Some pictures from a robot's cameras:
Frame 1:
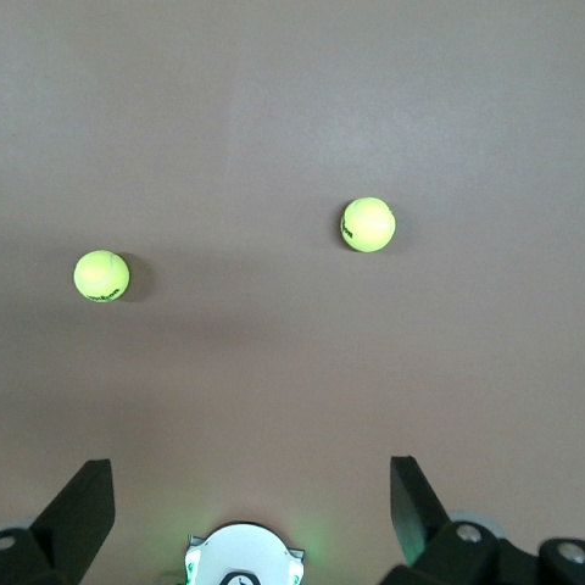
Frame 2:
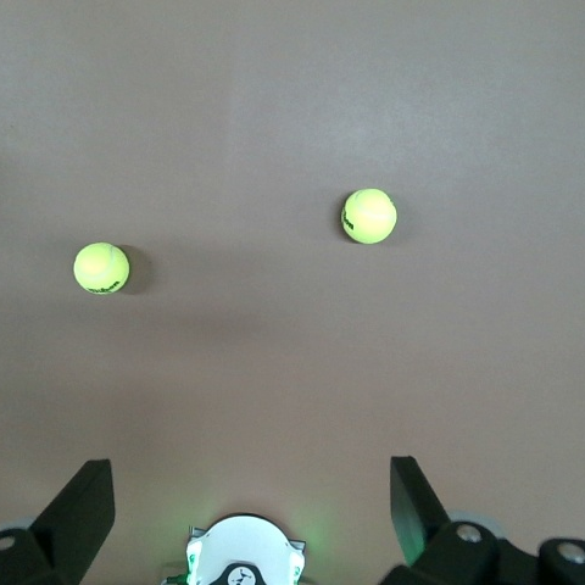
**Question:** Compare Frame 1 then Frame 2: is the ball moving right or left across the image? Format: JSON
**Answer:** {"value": "left"}

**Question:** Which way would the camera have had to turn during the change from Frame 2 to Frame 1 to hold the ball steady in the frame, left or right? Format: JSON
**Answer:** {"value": "right"}

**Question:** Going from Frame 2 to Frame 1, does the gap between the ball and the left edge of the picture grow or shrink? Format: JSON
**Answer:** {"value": "grow"}

